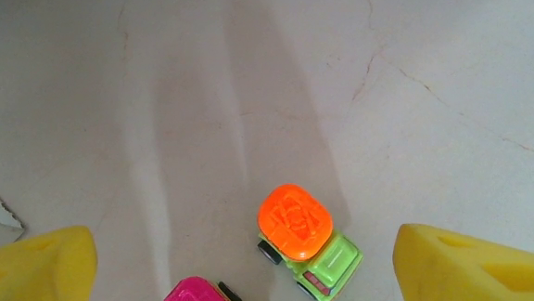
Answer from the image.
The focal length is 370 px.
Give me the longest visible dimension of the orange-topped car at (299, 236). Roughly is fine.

Maybe 2 inches.

